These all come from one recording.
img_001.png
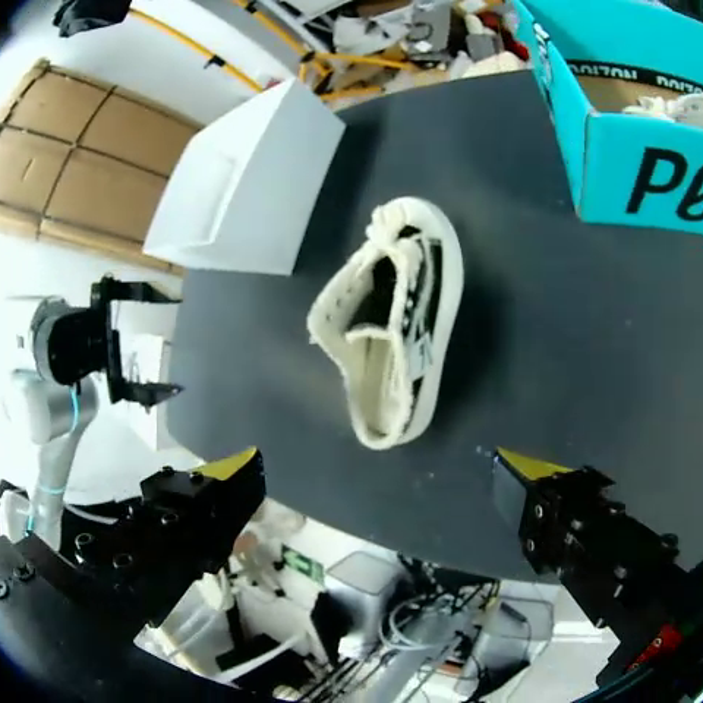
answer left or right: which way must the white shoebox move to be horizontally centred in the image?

right

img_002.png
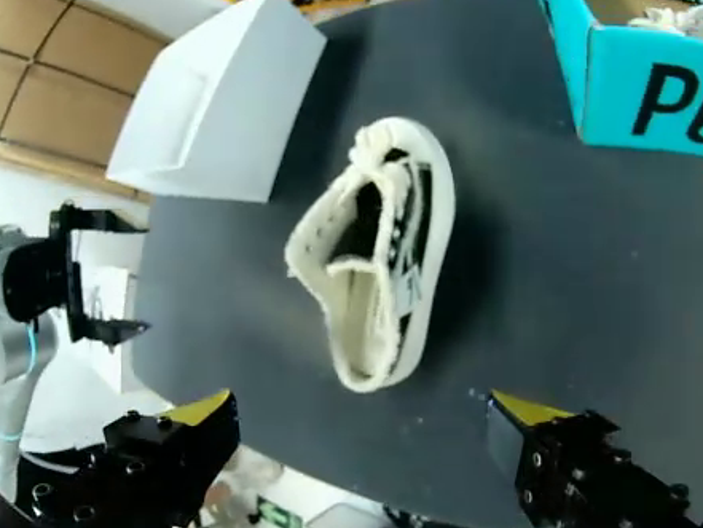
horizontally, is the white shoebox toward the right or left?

left

